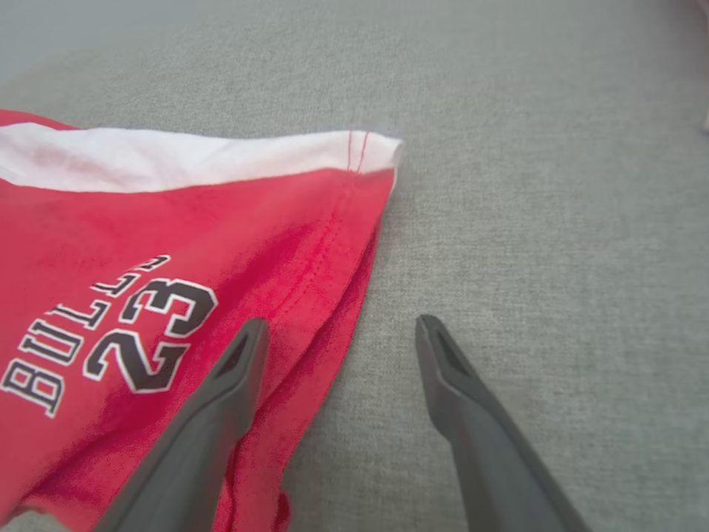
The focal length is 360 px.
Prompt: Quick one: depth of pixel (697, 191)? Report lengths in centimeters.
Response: 11.5 centimetres

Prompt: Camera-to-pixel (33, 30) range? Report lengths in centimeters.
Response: 57.5 centimetres

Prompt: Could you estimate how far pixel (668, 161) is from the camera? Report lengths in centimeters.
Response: 12.1 centimetres

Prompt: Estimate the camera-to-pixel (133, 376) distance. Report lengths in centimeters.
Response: 10.1 centimetres

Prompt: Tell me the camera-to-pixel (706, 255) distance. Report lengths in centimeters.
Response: 10.6 centimetres

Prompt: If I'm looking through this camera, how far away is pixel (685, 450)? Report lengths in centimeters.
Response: 8.8 centimetres

